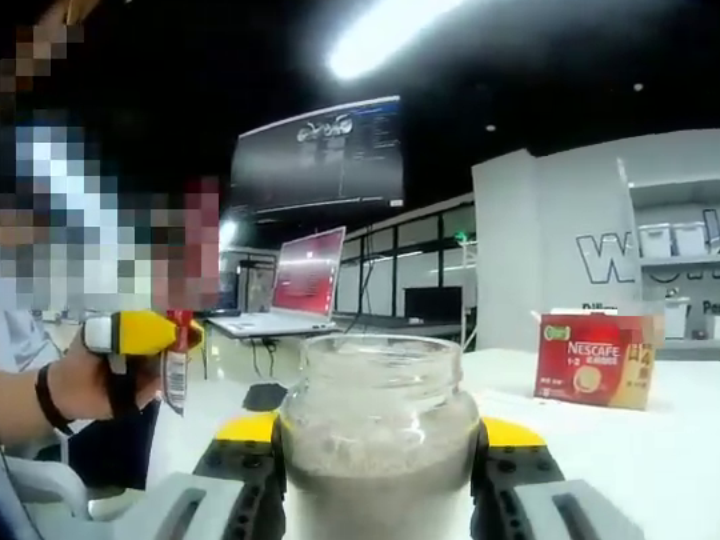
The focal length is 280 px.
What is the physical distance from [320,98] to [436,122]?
1106 millimetres

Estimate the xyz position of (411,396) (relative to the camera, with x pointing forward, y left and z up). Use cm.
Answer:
(7.7, -1.5, -3.8)

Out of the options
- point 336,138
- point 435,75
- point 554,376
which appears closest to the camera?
point 554,376

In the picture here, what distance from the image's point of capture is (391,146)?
691mm

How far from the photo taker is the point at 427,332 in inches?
96.52

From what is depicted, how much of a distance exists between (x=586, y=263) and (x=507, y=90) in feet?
5.550

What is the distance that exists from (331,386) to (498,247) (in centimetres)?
286.3

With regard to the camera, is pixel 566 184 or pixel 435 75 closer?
pixel 435 75

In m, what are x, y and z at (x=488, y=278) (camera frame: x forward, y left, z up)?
(2.627, -1.292, -0.070)

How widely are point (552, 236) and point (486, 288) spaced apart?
0.885 meters

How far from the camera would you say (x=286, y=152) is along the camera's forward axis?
810mm

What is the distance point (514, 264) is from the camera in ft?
7.893

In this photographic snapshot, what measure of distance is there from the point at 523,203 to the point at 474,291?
1021 mm

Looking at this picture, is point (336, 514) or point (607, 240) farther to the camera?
point (607, 240)

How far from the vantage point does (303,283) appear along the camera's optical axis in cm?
79.7

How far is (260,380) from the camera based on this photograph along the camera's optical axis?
589 mm

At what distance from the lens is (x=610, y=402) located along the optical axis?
0.305 metres

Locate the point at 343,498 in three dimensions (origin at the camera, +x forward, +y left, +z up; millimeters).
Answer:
(64, 6, -68)

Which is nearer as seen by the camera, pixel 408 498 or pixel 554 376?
pixel 408 498

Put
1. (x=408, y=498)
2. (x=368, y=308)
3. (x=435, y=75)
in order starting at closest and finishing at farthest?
(x=408, y=498)
(x=435, y=75)
(x=368, y=308)

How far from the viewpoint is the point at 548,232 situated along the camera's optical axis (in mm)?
2313

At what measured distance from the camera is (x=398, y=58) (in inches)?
65.71

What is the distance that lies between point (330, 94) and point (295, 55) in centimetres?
52.9
